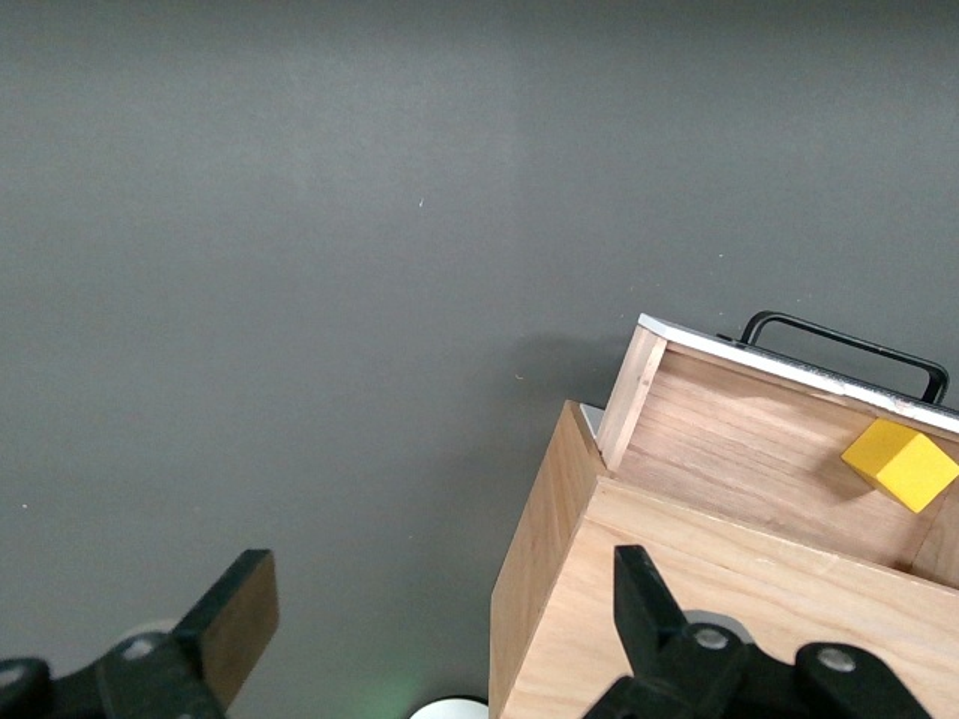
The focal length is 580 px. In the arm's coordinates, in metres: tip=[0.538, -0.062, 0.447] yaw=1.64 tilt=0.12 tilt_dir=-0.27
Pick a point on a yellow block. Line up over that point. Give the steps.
Yellow block: at (893, 456)
Where the gripper would land: (492, 336)
Offset right in the image ≈ 0.311 m
Offset up in the image ≈ -0.069 m
Image right, in the arm's axes = (cos(yaw), sin(yaw)) = (cos(1.64), sin(1.64)) = (-0.069, 0.998)
Image up, in the arm's axes = (-sin(yaw), cos(yaw)) = (-0.998, -0.069)
Move = offset right · image right + offset up · image up = 0.311 · (-0.069, 0.998) + (-0.069) · (-0.998, -0.069) = (0.047, 0.315) m
Target = tip + move = (0.538, -0.062) + (0.047, 0.315) = (0.585, 0.253) m
Length of the move = √(0.047² + 0.315²) = 0.318 m
Already lined up (within 0.02 m)? 0.318 ≥ 0.02, so no
